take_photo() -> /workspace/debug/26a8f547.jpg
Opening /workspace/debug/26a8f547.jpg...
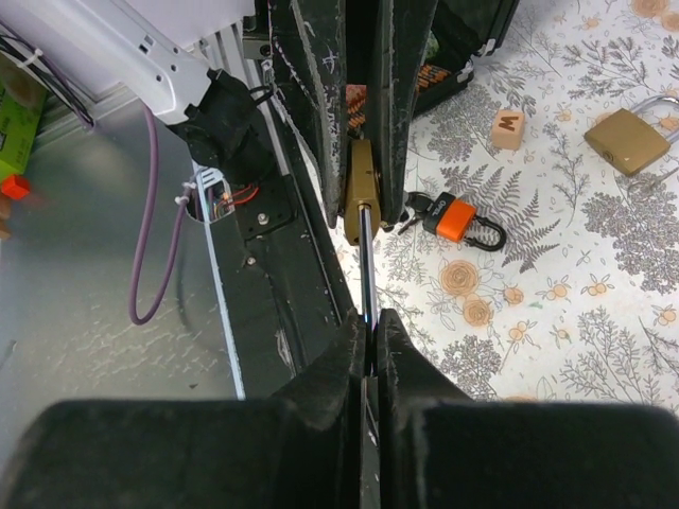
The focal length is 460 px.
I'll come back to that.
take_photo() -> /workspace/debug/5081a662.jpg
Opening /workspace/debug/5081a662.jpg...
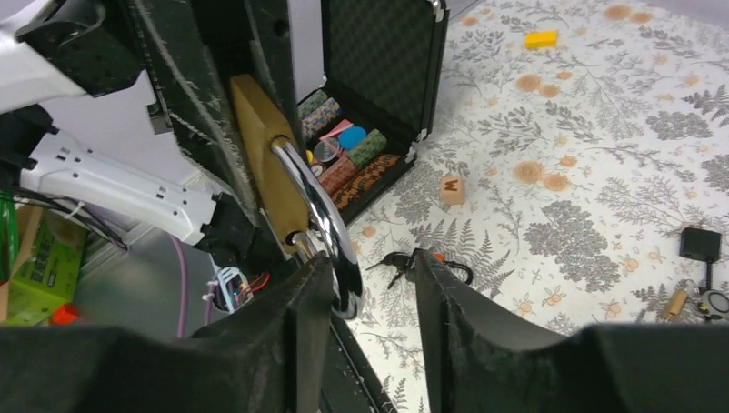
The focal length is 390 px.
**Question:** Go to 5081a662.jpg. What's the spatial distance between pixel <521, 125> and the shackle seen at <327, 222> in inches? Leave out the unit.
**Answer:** 21.8

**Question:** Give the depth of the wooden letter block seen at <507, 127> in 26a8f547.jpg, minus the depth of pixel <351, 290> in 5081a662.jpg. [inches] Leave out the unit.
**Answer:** 13.9

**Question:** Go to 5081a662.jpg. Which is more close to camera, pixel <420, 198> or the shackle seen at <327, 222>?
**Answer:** shackle seen at <327, 222>

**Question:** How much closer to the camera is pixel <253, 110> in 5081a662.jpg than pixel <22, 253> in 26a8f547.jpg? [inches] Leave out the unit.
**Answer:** 21.9

